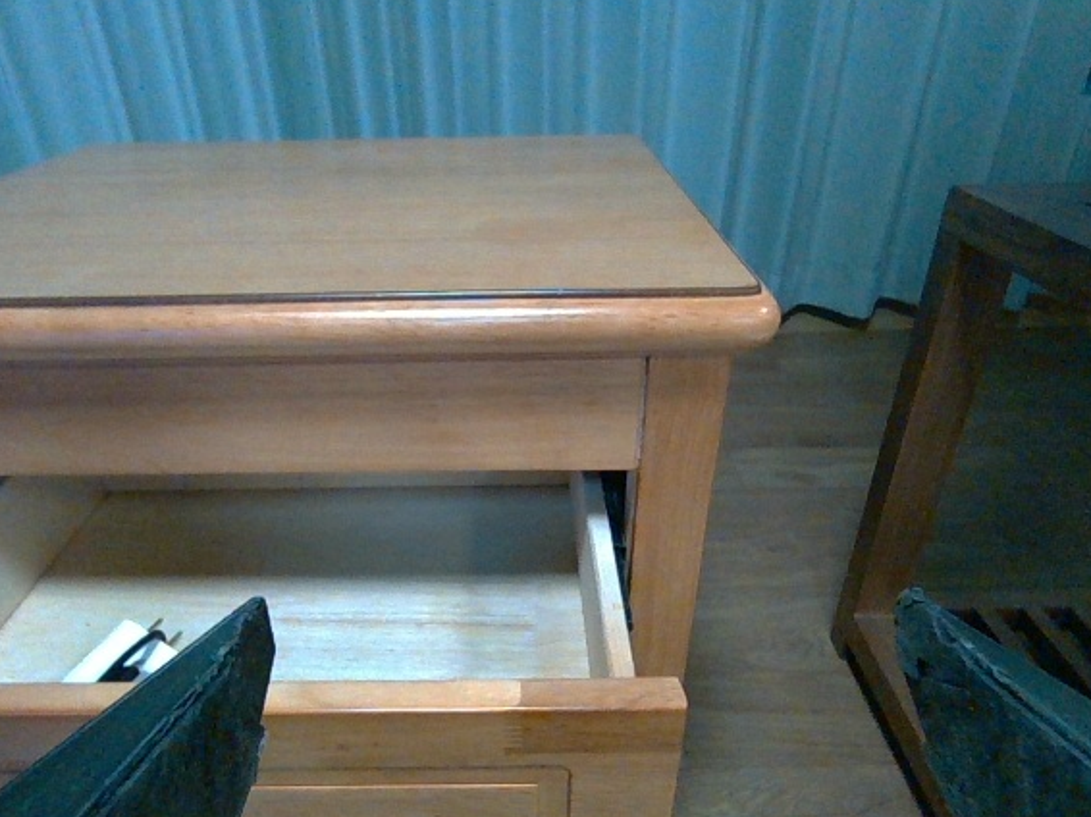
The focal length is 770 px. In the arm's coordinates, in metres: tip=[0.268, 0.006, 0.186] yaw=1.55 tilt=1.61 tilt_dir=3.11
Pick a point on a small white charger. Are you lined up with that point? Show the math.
Small white charger: pixel (116, 650)
Going straight down, the gripper lands at: (568, 810)
Gap right in the picture ≈ -0.208 m
Gap up in the picture ≈ 0.209 m
Picture right, in the arm's axes = (cos(yaw), sin(yaw)) = (cos(1.55), sin(1.55)) = (0.021, 1.000)
Picture up, in the arm's axes = (-sin(yaw), cos(yaw)) = (-1.000, 0.021)
Move = gap right * picture right + gap up * picture up = -0.208 * (0.021, 1.000) + 0.209 * (-1.000, 0.021) = (-0.213, -0.204) m
New position = tip + move = (0.268, 0.006) + (-0.213, -0.204) = (0.055, -0.198) m
Length of the move = sqrt((-0.213)^2 + (-0.204)^2) = 0.295 m
Lined up (within 0.02 m)? 0.295 >= 0.02, so no
